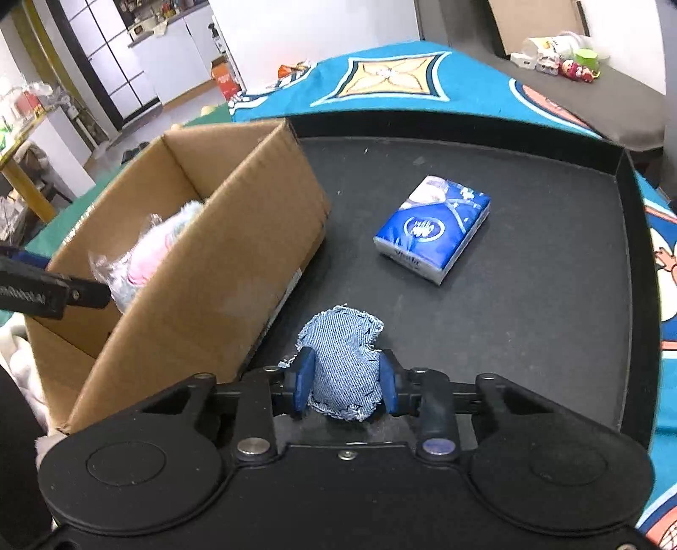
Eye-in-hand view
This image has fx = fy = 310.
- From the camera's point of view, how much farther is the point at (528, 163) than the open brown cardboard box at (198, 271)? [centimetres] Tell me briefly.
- Approximately 9.2 cm.
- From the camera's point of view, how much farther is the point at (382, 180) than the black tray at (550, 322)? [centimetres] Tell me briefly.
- Approximately 9.7 cm.
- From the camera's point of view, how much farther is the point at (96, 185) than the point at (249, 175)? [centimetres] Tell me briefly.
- Approximately 34.1 cm.
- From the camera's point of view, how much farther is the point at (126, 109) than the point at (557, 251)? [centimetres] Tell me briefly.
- Approximately 200.3 cm.
